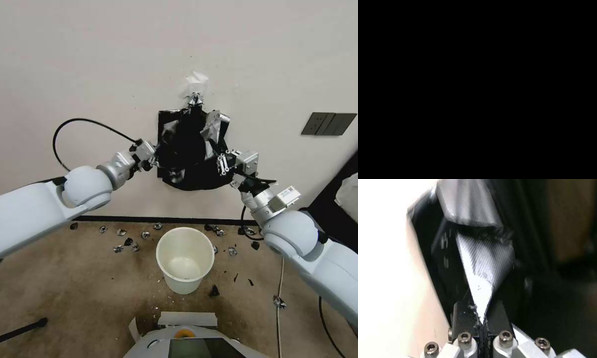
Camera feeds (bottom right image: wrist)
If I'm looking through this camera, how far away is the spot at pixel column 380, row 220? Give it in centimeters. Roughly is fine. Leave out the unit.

28

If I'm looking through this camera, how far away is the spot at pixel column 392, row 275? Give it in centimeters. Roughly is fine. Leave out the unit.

29

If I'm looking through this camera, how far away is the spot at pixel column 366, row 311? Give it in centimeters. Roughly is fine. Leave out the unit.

28

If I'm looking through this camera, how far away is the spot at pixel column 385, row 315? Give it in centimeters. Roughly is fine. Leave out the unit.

29

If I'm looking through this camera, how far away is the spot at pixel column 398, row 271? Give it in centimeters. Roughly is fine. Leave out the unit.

30

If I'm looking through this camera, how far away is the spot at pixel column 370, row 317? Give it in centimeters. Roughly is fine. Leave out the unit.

28

